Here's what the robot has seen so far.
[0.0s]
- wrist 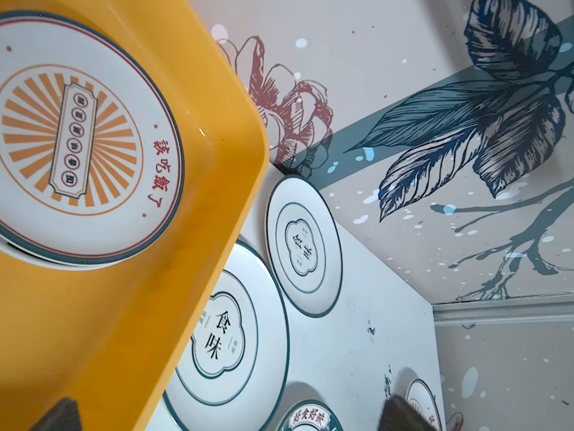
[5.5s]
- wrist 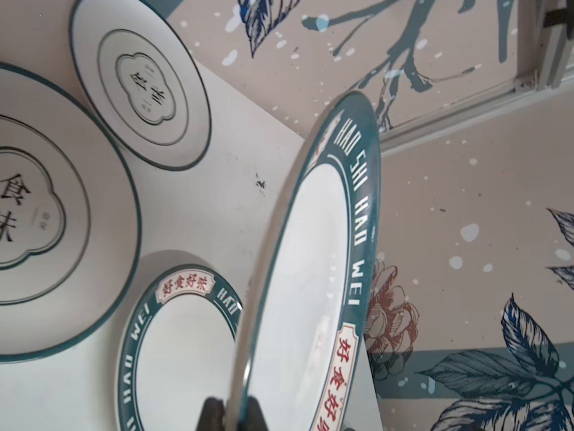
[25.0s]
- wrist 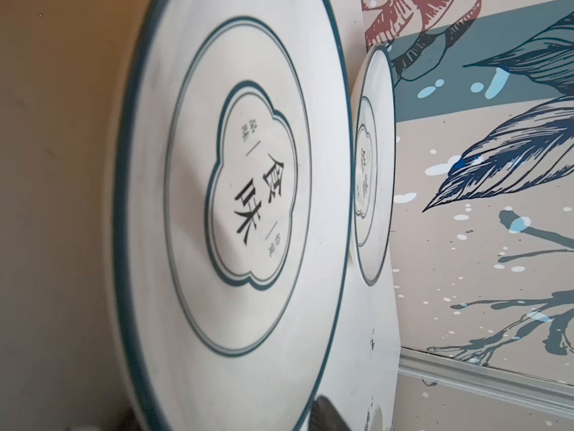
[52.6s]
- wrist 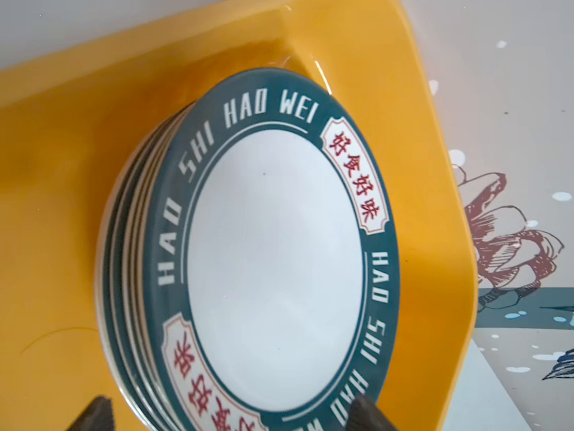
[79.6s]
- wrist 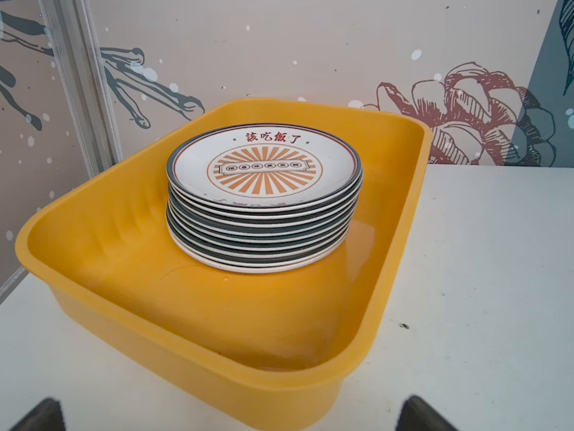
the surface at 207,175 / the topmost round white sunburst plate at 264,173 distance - 5.5 cm.
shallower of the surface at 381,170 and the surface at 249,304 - The surface at 249,304.
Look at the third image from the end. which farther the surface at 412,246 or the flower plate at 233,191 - The surface at 412,246.
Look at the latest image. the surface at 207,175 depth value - 32.8 cm.
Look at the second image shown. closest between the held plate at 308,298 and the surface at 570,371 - The held plate at 308,298.
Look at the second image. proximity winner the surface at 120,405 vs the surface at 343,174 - The surface at 343,174.
